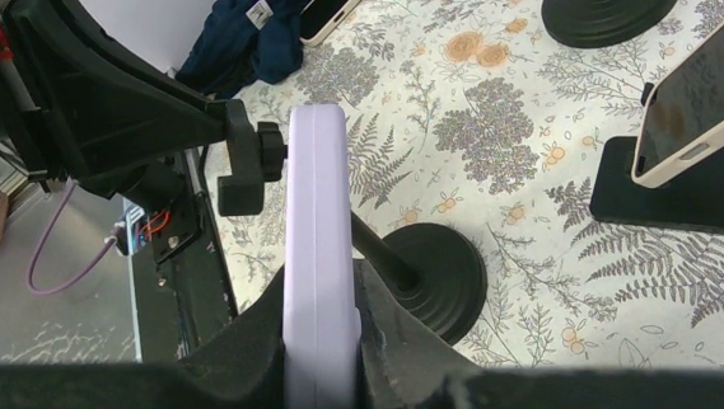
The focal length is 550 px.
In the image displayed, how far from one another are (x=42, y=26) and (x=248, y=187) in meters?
0.120

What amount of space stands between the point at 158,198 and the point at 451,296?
0.406 meters

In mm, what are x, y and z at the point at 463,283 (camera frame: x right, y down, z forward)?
(76, 60, 420)

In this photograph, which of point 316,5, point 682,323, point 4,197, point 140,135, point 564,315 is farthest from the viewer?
point 4,197

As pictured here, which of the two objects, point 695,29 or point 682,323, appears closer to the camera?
point 682,323

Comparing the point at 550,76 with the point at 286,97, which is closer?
the point at 550,76

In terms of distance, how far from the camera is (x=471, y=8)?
0.594 m

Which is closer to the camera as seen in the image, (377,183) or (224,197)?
(224,197)

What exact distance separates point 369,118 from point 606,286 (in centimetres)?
30.0

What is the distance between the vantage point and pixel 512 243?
1.417 ft

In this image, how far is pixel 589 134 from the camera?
1.462 ft

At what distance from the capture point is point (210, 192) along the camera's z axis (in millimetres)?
671

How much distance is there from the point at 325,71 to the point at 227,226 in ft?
0.733

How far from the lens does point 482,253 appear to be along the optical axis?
0.440 m

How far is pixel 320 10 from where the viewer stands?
73.0 centimetres

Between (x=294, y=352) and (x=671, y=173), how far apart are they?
11.31 inches

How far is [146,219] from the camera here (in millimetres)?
701

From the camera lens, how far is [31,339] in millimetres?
711

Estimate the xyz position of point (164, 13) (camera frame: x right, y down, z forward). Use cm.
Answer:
(-30.8, -29.9, 83.9)

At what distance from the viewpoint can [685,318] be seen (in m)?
0.348

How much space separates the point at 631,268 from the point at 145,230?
0.559 m

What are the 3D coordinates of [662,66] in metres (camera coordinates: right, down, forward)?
(0.236, -0.109, 0.443)

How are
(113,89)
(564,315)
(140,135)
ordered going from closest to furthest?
(113,89)
(140,135)
(564,315)
